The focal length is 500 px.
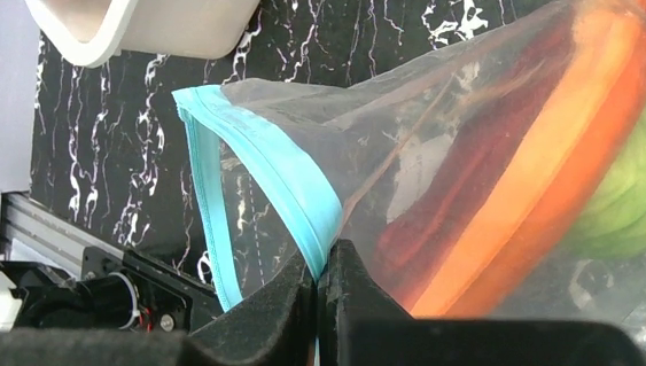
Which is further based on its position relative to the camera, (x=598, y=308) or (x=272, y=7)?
(x=272, y=7)

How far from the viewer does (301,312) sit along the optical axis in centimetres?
10.3

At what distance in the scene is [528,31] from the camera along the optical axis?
1.064ft

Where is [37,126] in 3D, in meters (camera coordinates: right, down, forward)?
(-0.397, -0.078, 0.713)

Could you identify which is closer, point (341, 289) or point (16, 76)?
point (341, 289)

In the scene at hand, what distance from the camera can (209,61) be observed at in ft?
1.67

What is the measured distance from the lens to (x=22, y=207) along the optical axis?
2.445 feet

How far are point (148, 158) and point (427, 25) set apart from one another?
1.148 feet

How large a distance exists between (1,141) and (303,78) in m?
0.54

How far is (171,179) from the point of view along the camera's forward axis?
548 mm

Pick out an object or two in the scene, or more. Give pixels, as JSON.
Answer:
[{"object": "green cabbage", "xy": [643, 186]}, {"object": "zipper", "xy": [264, 163]}, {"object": "zip-top bag", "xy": [551, 60]}]

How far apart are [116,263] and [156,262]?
7.1cm

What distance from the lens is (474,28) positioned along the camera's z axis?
351 mm

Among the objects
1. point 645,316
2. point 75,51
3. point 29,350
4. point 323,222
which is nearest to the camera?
point 29,350

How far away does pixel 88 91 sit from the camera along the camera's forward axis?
0.64 meters

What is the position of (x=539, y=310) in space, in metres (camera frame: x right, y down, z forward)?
(0.131, 0.077, 0.292)

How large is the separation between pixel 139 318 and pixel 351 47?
38.2 cm

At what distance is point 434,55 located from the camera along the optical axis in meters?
0.36
